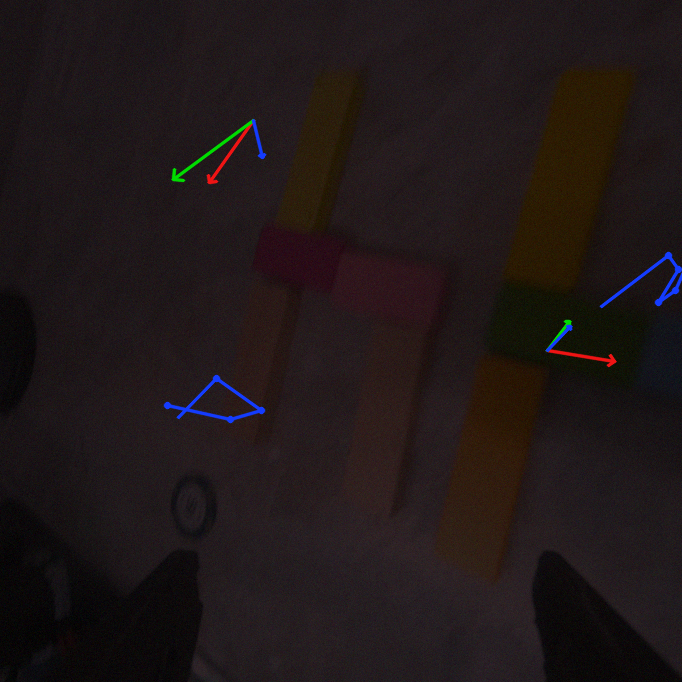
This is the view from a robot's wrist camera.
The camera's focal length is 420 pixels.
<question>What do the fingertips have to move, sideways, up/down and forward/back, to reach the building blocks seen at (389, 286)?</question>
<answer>1.3 cm right, 0.6 cm up, 14.7 cm forward.</answer>
